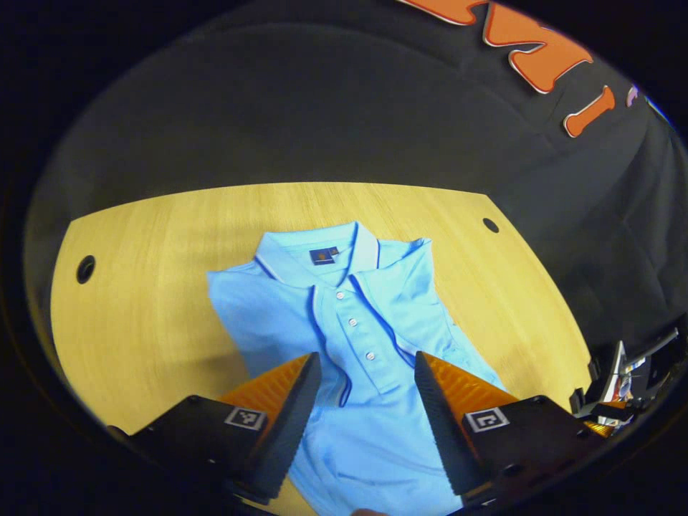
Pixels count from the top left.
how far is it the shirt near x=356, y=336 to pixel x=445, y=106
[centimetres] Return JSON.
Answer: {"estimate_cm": 39.6}
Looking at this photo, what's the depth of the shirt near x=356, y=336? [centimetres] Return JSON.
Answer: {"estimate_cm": 25.3}
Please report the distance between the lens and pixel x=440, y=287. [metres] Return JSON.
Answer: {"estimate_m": 0.319}
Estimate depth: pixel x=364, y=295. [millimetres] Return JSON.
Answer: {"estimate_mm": 277}
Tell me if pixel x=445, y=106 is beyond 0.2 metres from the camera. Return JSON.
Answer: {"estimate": true}
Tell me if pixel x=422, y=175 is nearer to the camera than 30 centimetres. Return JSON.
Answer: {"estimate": false}
